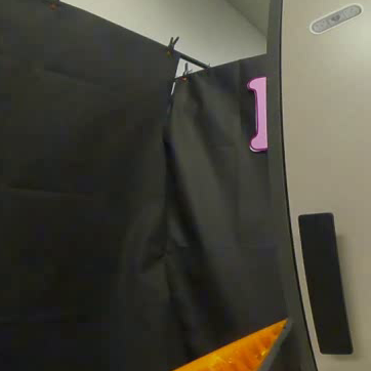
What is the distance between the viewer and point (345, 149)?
0.236 meters

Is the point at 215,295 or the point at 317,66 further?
the point at 215,295

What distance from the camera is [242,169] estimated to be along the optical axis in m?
1.176

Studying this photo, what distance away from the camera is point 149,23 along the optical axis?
1547 mm

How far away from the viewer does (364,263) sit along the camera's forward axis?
219mm

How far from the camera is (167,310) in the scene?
1089mm

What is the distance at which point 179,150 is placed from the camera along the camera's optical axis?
1.294m

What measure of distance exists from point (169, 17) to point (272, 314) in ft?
5.499

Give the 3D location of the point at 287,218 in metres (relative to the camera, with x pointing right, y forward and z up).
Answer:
(0.081, 0.258, -0.031)

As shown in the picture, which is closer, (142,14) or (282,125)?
(282,125)

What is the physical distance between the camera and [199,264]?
1111 mm

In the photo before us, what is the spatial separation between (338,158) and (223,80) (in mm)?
1251

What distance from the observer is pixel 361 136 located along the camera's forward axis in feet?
0.749

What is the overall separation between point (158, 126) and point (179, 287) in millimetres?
680

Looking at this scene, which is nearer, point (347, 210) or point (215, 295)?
point (347, 210)

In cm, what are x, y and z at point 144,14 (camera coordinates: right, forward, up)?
(-33.5, 152.5, 93.4)

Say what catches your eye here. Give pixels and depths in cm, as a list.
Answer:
- black vertical bar handle [325,283]: 23.2 cm

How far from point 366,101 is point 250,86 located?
1.164 meters
